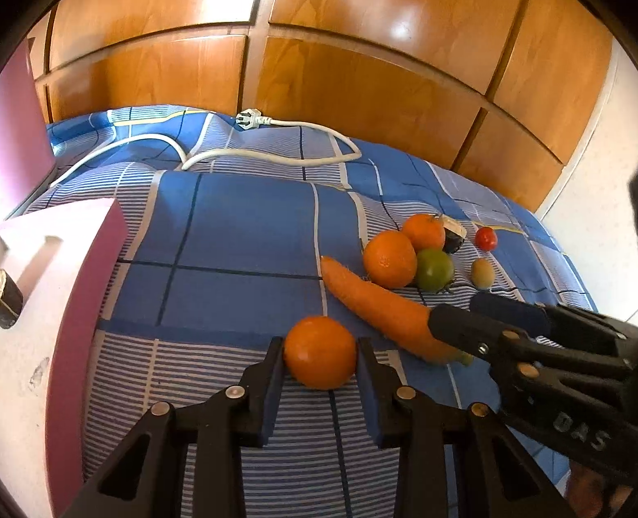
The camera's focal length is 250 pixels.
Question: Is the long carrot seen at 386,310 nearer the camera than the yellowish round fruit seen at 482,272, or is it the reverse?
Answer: the long carrot

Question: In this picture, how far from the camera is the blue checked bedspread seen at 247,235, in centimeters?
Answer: 16.4 centimeters

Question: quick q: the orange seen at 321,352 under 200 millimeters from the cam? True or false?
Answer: true

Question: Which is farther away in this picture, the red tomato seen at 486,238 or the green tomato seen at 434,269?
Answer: the red tomato

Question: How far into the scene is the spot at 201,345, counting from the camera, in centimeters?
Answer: 11.1 centimeters

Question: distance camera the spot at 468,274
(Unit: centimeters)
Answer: 20.4 centimeters

